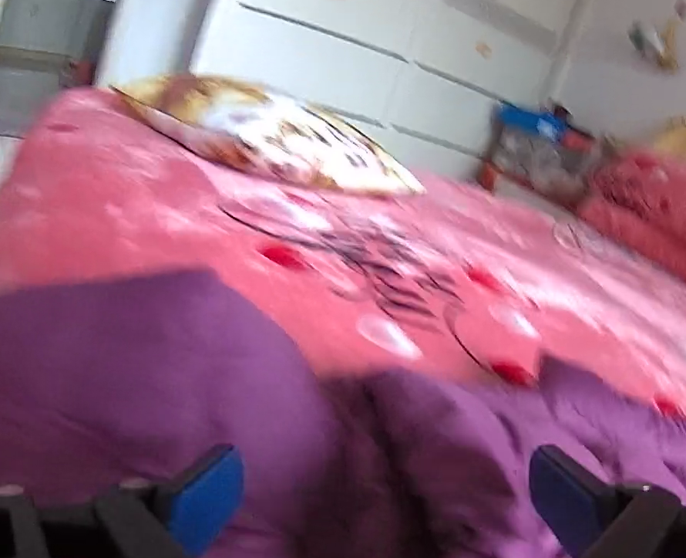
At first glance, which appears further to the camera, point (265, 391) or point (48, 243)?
point (48, 243)

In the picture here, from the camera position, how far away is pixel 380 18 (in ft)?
6.575

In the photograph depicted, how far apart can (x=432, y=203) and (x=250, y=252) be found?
55.8 cm

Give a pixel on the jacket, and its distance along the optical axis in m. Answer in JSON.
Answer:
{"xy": [84, 381], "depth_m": 0.171}

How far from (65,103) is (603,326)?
822 mm

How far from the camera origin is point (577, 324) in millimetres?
575

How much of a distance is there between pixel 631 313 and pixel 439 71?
172.7cm

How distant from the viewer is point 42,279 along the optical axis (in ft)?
0.962

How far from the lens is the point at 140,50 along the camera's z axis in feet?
7.056

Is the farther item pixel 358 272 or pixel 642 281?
pixel 642 281

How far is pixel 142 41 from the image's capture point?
2133mm

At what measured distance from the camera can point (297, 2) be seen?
6.125 feet

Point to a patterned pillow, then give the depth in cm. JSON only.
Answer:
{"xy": [278, 140], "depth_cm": 64.3}

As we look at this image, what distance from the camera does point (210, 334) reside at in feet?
0.632

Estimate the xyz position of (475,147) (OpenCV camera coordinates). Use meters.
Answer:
(0.573, -0.582, 2.427)

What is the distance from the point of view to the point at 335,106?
2106 millimetres

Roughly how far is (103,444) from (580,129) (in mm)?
2479

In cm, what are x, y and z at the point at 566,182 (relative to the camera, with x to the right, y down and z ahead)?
(81.5, -36.6, 199.1)

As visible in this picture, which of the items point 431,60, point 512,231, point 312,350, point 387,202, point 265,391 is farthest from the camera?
point 431,60
